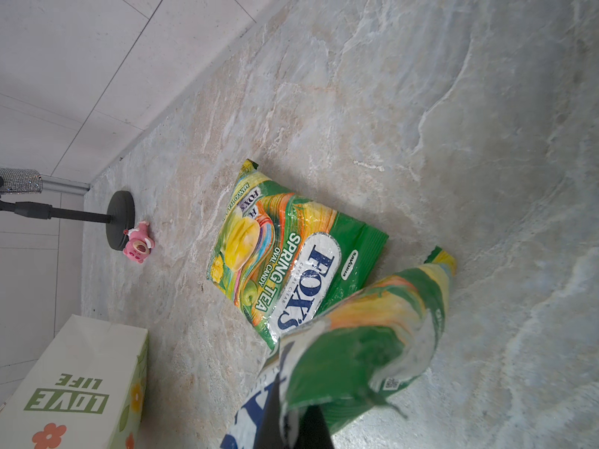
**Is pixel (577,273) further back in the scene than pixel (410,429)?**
nope

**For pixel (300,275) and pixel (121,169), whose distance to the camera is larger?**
pixel (121,169)

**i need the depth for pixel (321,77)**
24.1 cm

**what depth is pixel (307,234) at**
20.9 cm

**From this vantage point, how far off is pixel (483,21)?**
16.9 cm

